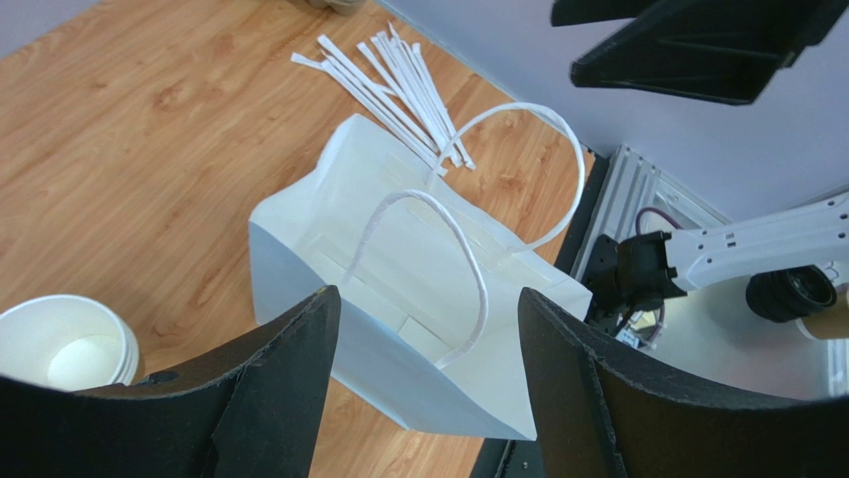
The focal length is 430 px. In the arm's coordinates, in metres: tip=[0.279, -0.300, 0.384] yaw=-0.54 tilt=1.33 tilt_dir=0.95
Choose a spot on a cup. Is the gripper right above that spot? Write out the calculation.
Cup: pixel (69, 346)
Spot straight below the gripper: (326, 399)
Error right in the picture: about -0.200 m
Error up in the picture: about 0.017 m
Picture right, in the arm's axes = (cos(yaw), sin(yaw)) = (cos(-0.54), sin(-0.54)) = (0.858, -0.514)
Picture up, in the arm's axes = (-sin(yaw), cos(yaw)) = (0.514, 0.858)
Move = error right * picture right + error up * picture up = -0.200 * (0.858, -0.514) + 0.017 * (0.514, 0.858) = (-0.163, 0.117) m
New position = tip + move = (0.279, -0.300) + (-0.163, 0.117) = (0.116, -0.183) m
Length of the move = sqrt((-0.163)^2 + 0.117^2) = 0.201 m
Lined up (within 0.02 m)? 0.201 >= 0.02, so no
